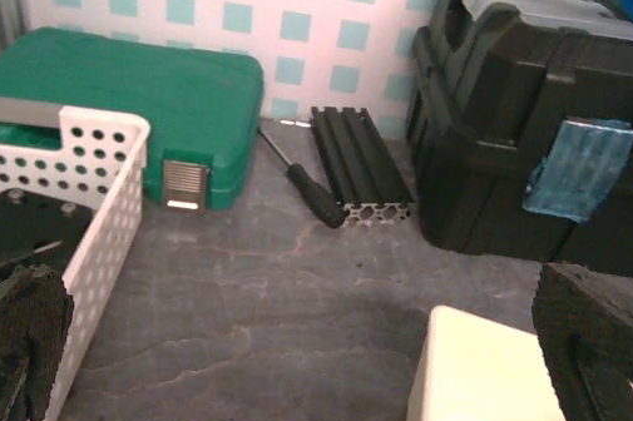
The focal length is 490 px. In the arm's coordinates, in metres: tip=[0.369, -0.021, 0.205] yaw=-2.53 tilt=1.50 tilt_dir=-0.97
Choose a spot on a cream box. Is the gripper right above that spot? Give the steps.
Cream box: at (496, 376)
Where the gripper would land: below the picture
Gap right in the picture ≈ 0.109 m
Gap up in the picture ≈ 0.090 m
Picture right, in the arm's axes = (cos(yaw), sin(yaw)) = (cos(-2.53), sin(-2.53)) = (-0.819, -0.574)
Picture up, in the arm's axes = (-sin(yaw), cos(yaw)) = (0.574, -0.819)
Move = gap right × picture right + gap up × picture up = 0.109 × (-0.819, -0.574) + 0.090 × (0.574, -0.819) = (-0.038, -0.136) m
Goal = tip + move = (0.369, -0.021) + (-0.038, -0.136) = (0.331, -0.157) m
Length of the move = √((-0.038)² + (-0.136)²) = 0.141 m
Lined up (within 0.02 m)? 0.141 ≥ 0.02, so no
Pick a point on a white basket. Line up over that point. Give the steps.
White basket: at (102, 213)
Where the gripper would land: below the picture
Gap right in the picture ≈ -0.105 m
Gap up in the picture ≈ 0.148 m
Picture right, in the arm's axes = (cos(yaw), sin(yaw)) = (cos(-2.53), sin(-2.53)) = (-0.819, -0.574)
Picture up, in the arm's axes = (-sin(yaw), cos(yaw)) = (0.574, -0.819)
Move = gap right × picture right + gap up × picture up = -0.105 × (-0.819, -0.574) + 0.148 × (0.574, -0.819) = (0.171, -0.061) m
Goal = tip + move = (0.369, -0.021) + (0.171, -0.061) = (0.540, -0.082) m
Length of the move = √(0.171² + (-0.061)²) = 0.182 m
Lined up already (within 0.02 m)? 0.182 ≥ 0.02, so no
